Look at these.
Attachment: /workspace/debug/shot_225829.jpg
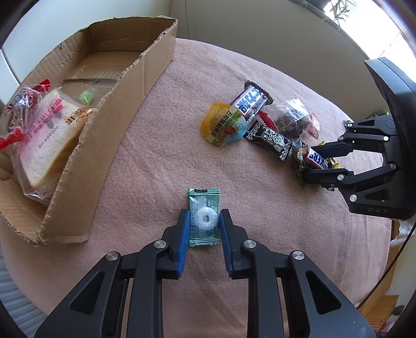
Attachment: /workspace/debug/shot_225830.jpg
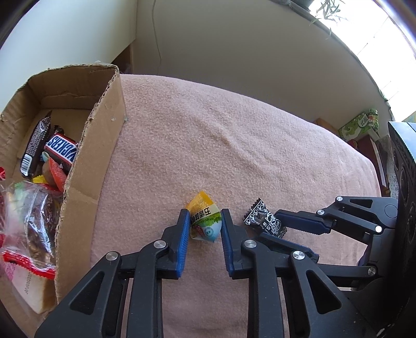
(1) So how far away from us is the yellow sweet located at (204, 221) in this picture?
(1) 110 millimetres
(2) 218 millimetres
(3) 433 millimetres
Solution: (1) 110 millimetres
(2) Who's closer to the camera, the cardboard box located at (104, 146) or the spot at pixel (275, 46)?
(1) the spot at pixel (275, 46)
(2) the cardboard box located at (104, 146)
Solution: (2) the cardboard box located at (104, 146)
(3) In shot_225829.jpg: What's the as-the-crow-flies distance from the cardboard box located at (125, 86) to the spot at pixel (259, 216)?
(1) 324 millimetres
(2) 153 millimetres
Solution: (2) 153 millimetres
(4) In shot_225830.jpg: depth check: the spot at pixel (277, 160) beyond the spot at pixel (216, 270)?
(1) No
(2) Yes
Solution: (2) Yes
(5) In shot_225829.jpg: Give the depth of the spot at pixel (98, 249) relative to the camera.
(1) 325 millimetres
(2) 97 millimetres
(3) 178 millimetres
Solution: (2) 97 millimetres
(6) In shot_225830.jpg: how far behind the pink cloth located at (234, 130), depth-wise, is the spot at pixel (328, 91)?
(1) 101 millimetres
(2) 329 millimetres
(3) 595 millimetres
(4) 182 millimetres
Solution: (2) 329 millimetres
